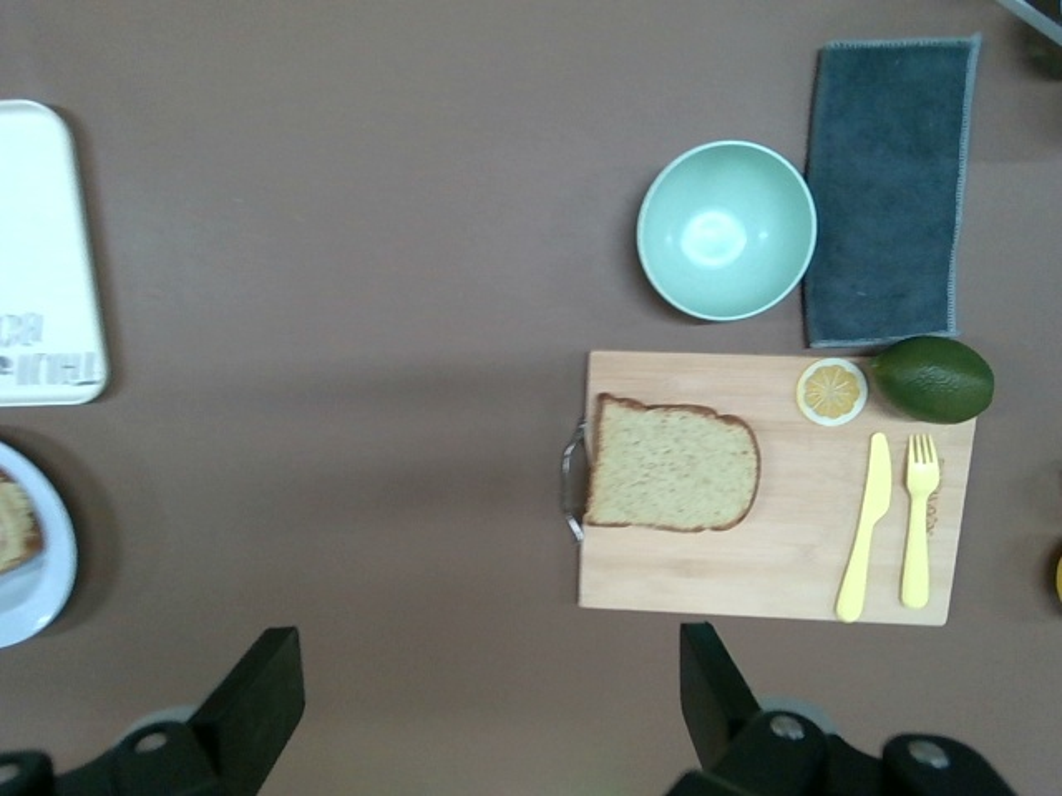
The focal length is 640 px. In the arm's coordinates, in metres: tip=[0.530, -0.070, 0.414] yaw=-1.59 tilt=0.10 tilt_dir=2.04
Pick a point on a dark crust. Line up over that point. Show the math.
Dark crust: at (603, 397)
Where the gripper would land: (558, 392)
Offset right in the picture: about 0.039 m
Offset up in the picture: about -0.003 m
Picture right, in the arm's axes = (cos(yaw), sin(yaw)) = (cos(-1.59), sin(-1.59)) = (-0.019, -1.000)
Picture up, in the arm's axes = (-sin(yaw), cos(yaw)) = (1.000, -0.019)
Move = offset right * picture right + offset up * picture up = 0.039 * (-0.019, -1.000) + (-0.003) * (1.000, -0.019) = (-0.004, -0.039) m
Target = tip + move = (0.530, -0.070) + (-0.004, -0.039) = (0.526, -0.109) m
Distance to move = sqrt((-0.004)^2 + (-0.039)^2) = 0.039 m
Lined up to begin with (within 0.02 m)? 0.039 >= 0.02, so no
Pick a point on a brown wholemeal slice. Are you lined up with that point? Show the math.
Brown wholemeal slice: at (672, 465)
Where the gripper would land: (558, 392)
Offset right in the picture: about 0.097 m
Offset up in the picture: about -0.058 m
Picture right, in the arm's axes = (cos(yaw), sin(yaw)) = (cos(-1.59), sin(-1.59)) = (-0.019, -1.000)
Picture up, in the arm's axes = (-sin(yaw), cos(yaw)) = (1.000, -0.019)
Move = offset right * picture right + offset up * picture up = 0.097 * (-0.019, -1.000) + (-0.058) * (1.000, -0.019) = (-0.060, -0.096) m
Target = tip + move = (0.530, -0.070) + (-0.060, -0.096) = (0.470, -0.166) m
Distance to move = sqrt((-0.060)^2 + (-0.096)^2) = 0.113 m
Lined up (within 0.02 m)? 0.113 >= 0.02, so no
